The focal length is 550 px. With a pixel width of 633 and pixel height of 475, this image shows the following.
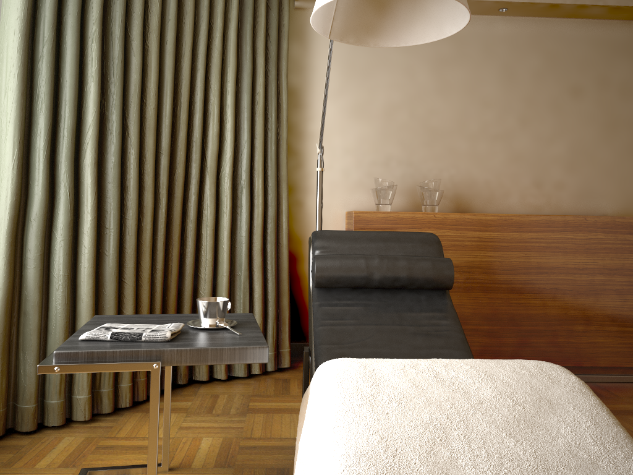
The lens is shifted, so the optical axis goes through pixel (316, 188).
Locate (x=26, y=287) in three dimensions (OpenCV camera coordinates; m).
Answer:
(-1.13, 0.38, 2.12)

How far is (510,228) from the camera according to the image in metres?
2.96

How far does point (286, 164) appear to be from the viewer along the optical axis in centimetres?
314

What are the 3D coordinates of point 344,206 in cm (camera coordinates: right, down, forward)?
(17, 11, 337)

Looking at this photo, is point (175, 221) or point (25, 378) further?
point (175, 221)

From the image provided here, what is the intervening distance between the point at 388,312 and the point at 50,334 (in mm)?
1337

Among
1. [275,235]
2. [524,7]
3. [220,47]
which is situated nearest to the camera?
[220,47]

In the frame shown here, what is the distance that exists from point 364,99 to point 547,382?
244 cm

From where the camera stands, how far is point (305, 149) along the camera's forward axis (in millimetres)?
3380

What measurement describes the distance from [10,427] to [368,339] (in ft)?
4.67

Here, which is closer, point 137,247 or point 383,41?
point 383,41

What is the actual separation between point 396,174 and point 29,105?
2.06 m

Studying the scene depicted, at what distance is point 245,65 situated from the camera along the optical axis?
2.97m

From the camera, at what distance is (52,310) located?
2167 millimetres

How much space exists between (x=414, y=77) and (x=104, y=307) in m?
2.24

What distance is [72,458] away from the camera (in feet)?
6.22

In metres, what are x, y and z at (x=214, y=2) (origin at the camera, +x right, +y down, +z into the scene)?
(-0.53, -0.96, 2.84)

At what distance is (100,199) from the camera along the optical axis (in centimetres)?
234

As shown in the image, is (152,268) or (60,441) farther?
(152,268)

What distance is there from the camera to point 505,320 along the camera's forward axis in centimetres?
293

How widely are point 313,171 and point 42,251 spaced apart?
1657 mm

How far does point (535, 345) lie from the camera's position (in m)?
2.93

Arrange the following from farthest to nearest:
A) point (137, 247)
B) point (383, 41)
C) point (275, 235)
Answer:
point (275, 235) > point (137, 247) > point (383, 41)
